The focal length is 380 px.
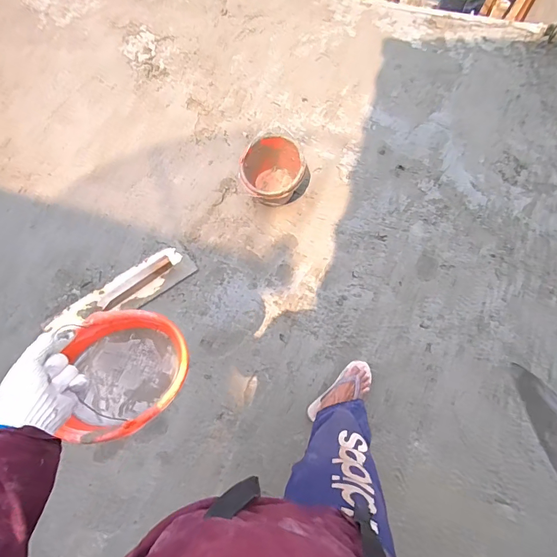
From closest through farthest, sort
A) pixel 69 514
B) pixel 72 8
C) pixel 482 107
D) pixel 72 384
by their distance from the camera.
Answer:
pixel 72 384, pixel 69 514, pixel 482 107, pixel 72 8

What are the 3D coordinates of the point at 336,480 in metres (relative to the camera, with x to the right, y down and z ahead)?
(0.093, 0.322, 0.608)

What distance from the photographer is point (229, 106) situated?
5.548 feet

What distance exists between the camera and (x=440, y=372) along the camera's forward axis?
129.2cm

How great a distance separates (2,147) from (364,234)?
1.559 metres

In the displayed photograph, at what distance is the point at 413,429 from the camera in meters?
1.235

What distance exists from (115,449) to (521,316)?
4.773 ft

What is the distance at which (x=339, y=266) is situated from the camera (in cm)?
143.1

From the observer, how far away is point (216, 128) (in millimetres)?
1650

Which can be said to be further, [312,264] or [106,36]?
[106,36]

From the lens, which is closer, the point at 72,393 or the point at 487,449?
the point at 72,393

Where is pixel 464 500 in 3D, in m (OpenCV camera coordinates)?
(0.568, 0.678, 1.161)

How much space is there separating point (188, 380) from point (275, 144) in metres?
0.910

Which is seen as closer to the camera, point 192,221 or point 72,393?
point 72,393

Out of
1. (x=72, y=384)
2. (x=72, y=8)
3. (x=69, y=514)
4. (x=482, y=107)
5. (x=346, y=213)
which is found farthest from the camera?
(x=72, y=8)

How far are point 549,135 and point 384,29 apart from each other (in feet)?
2.935

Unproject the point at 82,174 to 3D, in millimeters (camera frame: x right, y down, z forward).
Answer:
(-808, -427, 1570)

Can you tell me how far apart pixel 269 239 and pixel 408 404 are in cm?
76.9

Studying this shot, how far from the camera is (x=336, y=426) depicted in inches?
30.03

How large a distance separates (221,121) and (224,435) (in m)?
1.267

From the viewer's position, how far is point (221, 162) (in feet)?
5.198

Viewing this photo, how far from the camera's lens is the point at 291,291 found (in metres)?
1.404

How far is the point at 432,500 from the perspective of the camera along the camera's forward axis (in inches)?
46.04
